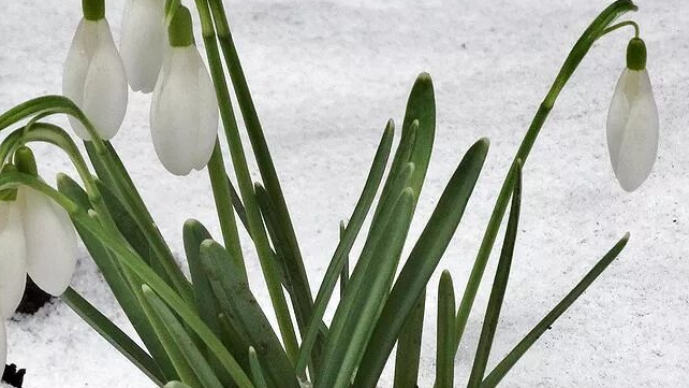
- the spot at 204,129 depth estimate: 31.1 cm
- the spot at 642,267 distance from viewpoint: 44.0 cm
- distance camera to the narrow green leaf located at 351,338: 33.7 cm
